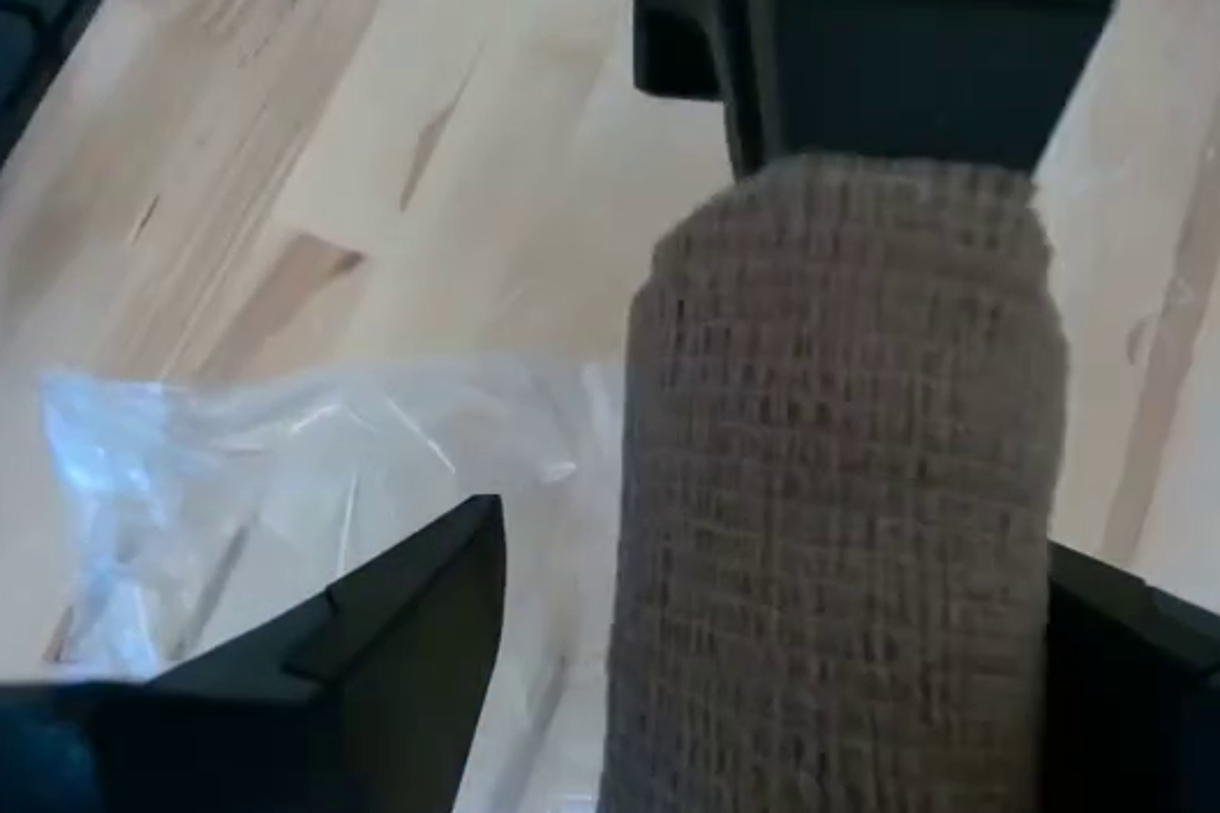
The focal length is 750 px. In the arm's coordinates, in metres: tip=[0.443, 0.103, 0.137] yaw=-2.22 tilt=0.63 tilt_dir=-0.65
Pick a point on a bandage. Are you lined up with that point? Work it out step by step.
Bandage: pixel (839, 504)
Where the gripper would land if lowered vertically: (710, 533)
Error right in the image ≈ 0.005 m
Error up in the image ≈ -0.004 m
Image right, in the arm's axes = (cos(yaw), sin(yaw)) = (cos(-2.22), sin(-2.22)) = (-0.605, -0.797)
Image up, in the arm's axes = (-sin(yaw), cos(yaw)) = (0.797, -0.605)
Move = error right × image right + error up × image up = 0.005 × (-0.605, -0.797) + (-0.004) × (0.797, -0.605) = (-0.006, -0.002) m
New position = tip + move = (0.443, 0.103) + (-0.006, -0.002) = (0.437, 0.101) m
Distance to move = √((-0.006)² + (-0.002)²) = 0.006 m
Lined up (within 0.02 m)? 0.006 < 0.02, so yes
